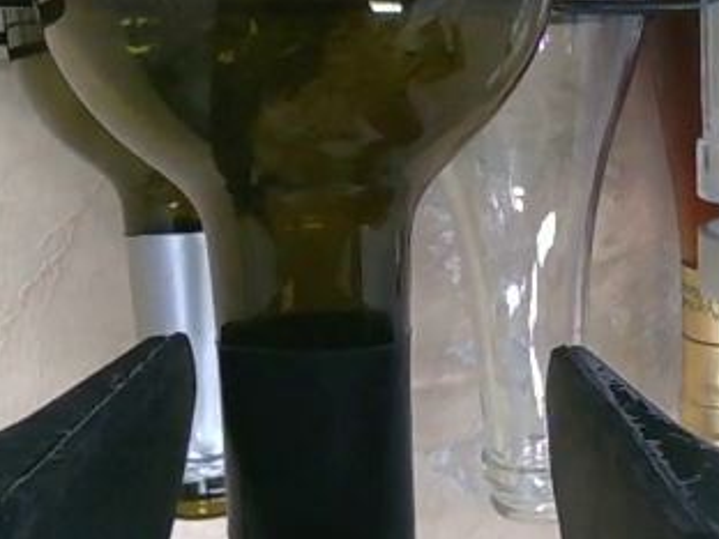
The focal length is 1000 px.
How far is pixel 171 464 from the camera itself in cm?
13.7

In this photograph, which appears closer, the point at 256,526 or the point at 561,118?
the point at 256,526

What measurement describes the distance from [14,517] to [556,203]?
0.681 ft

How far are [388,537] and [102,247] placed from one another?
16.4 centimetres

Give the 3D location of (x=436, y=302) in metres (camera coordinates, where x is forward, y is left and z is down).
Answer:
(0.328, -0.026, 0.010)

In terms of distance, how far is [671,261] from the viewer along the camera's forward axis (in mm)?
364

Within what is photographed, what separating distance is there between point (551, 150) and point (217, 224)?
0.15 m

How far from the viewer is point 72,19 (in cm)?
12.3

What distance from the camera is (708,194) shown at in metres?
0.18

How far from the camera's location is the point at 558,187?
0.892 feet

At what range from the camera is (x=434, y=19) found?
0.12m

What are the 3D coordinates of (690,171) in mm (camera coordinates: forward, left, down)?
(313, -107, -32)

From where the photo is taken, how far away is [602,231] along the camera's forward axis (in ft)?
1.15

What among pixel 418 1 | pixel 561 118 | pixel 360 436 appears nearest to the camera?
pixel 418 1

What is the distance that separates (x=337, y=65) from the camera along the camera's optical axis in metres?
0.12

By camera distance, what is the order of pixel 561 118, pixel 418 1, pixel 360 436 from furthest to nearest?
pixel 561 118, pixel 360 436, pixel 418 1

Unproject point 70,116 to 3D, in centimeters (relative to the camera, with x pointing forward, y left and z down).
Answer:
(22.1, 6.3, -3.4)

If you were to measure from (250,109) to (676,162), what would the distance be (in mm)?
232

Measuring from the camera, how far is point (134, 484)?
0.12 metres

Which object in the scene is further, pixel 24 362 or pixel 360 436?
pixel 24 362

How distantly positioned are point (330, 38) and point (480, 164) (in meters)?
0.16

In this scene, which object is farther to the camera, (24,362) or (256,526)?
(24,362)
